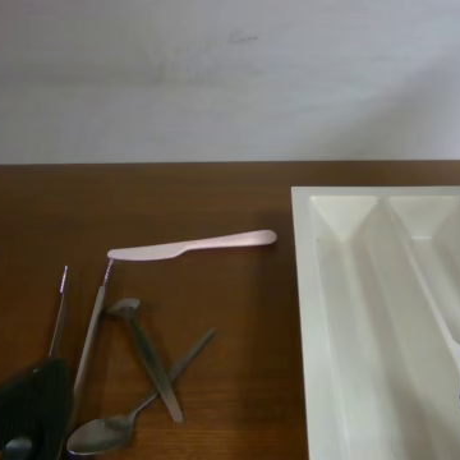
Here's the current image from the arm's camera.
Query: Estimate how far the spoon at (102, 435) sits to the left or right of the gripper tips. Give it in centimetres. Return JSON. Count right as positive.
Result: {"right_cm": -10.5}
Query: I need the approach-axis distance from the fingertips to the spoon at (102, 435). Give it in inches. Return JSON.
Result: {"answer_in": 4.1}
